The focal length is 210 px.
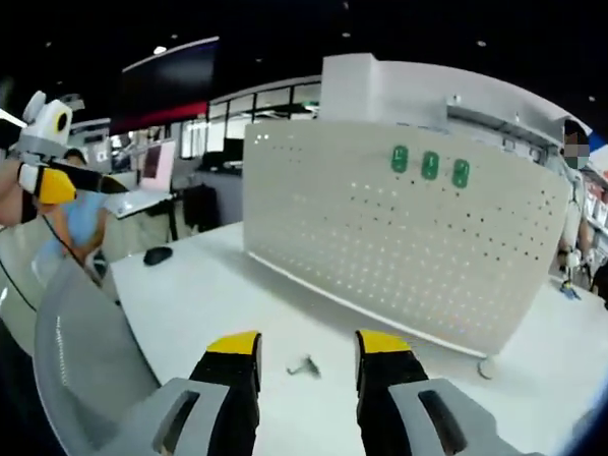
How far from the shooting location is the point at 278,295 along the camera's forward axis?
1.510 ft

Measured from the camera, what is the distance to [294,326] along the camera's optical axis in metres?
0.377

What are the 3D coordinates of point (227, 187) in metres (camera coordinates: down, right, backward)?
(-0.495, -0.943, -2.508)

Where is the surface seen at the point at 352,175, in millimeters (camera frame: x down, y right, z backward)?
(-94, 86, -373)

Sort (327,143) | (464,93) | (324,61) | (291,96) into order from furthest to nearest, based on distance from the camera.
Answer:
(291,96)
(324,61)
(464,93)
(327,143)

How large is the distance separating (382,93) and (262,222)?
280.9 cm

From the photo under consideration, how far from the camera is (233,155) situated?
290.8cm

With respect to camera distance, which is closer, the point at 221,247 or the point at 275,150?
the point at 275,150

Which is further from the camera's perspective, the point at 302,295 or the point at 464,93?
the point at 464,93

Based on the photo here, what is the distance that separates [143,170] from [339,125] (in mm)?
1010

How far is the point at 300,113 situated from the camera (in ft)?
12.300

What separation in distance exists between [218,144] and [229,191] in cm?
358.8

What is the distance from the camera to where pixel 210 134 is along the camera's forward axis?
5.334m

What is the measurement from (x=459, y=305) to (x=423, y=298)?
73mm

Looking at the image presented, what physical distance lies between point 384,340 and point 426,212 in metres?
0.286

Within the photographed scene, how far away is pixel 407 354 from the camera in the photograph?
0.067 metres

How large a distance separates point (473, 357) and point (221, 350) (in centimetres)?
46.6

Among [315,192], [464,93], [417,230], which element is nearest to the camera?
[417,230]

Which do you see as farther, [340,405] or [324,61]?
[324,61]

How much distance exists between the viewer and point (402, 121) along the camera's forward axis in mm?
2340

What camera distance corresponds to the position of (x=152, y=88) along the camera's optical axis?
0.574 m

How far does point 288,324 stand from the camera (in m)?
0.382

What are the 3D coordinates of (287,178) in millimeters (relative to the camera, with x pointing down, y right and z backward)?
(-108, -37, -465)
